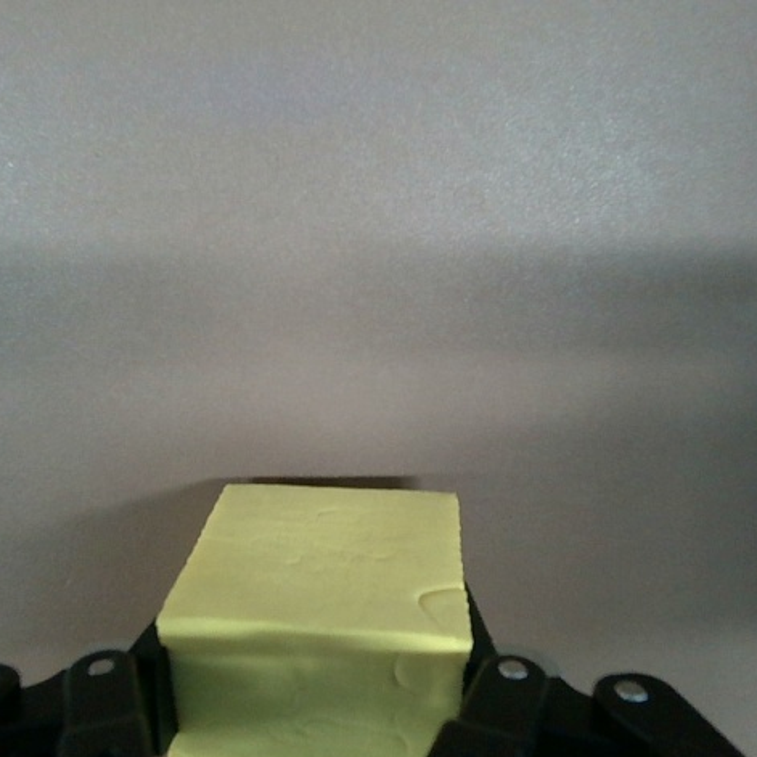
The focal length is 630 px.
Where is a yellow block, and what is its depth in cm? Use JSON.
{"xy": [315, 622], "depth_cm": 11.6}
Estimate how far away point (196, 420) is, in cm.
17.2
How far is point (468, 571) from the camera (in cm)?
19.3
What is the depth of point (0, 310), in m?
0.159
